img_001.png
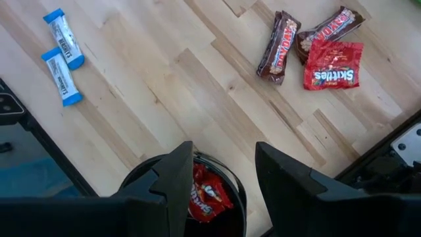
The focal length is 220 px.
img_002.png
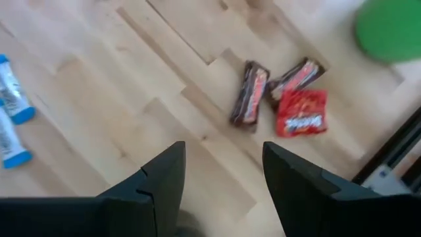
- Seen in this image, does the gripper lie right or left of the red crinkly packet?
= left
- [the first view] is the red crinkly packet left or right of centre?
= right
